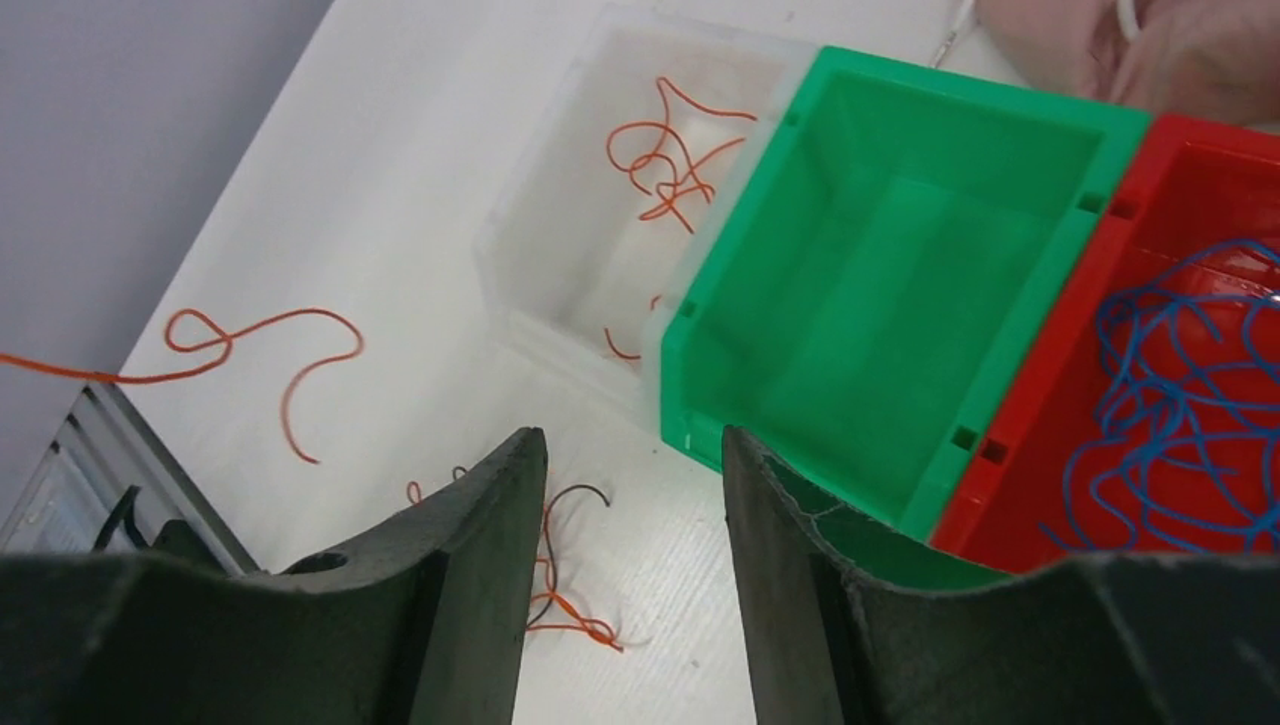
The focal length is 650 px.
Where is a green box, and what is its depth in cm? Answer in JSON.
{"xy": [850, 336], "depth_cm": 31.1}
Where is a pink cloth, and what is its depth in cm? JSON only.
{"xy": [1197, 68], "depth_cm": 23.6}
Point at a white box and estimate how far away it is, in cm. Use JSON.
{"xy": [580, 263], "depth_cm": 38.0}
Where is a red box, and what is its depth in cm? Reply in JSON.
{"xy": [1197, 197], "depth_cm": 21.9}
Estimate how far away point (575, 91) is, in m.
0.321
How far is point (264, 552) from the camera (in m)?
0.449
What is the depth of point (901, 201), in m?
0.314
